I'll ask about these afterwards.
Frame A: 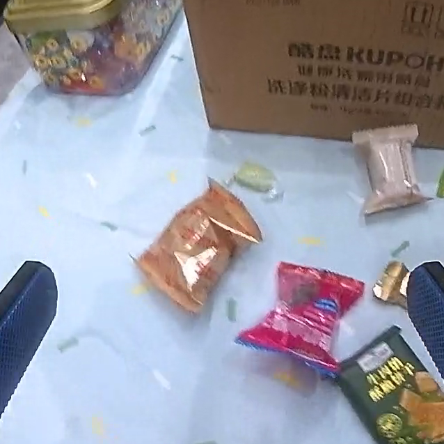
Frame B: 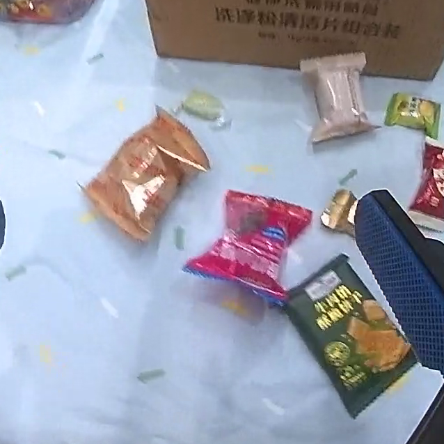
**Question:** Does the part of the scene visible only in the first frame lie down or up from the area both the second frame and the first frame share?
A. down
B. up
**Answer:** B

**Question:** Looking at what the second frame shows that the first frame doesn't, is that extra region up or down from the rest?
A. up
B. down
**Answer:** B

